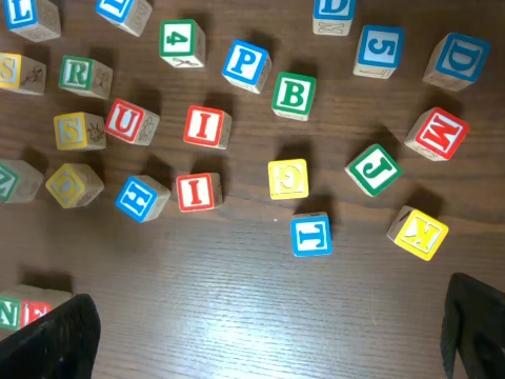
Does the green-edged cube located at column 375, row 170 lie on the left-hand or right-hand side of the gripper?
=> Right
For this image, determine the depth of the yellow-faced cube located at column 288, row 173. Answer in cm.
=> 27.0cm
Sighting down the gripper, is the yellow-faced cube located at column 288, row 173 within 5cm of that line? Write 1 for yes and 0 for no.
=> 1
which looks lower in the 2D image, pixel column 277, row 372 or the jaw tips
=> Pixel column 277, row 372
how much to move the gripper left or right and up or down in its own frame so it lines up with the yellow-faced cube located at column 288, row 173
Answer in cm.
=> Right by 2.1cm / down by 3.0cm
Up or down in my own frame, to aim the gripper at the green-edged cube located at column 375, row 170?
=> Down
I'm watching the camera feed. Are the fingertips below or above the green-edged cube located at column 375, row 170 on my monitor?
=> Below
